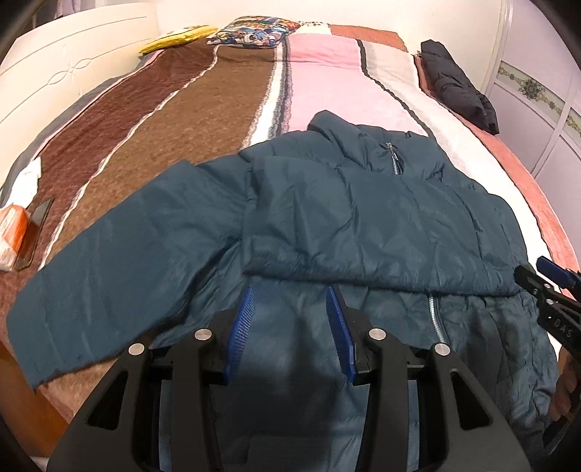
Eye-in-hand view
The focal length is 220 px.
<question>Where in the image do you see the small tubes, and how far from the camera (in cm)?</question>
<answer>The camera can't see the small tubes from here.</answer>
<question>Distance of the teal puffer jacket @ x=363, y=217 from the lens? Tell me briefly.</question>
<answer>Estimated at 23.2 centimetres.</answer>
